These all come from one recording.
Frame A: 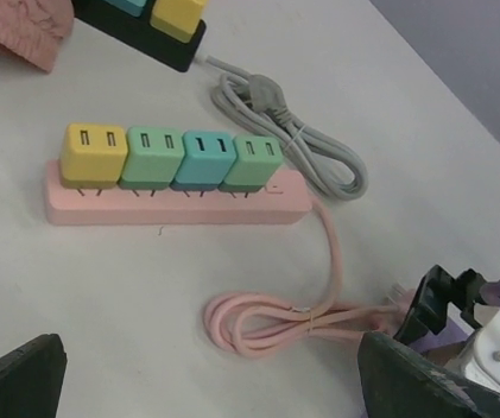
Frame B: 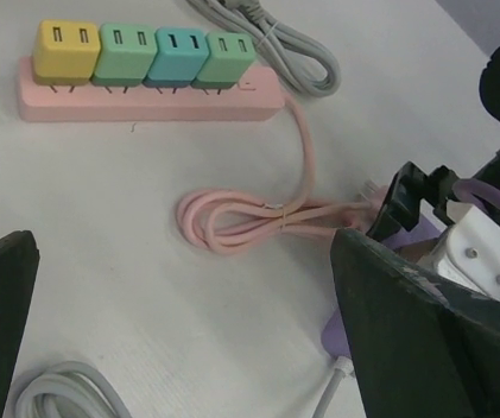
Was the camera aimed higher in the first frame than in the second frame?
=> yes
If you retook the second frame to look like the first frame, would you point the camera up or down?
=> up
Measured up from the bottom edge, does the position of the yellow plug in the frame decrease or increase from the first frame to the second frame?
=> increase
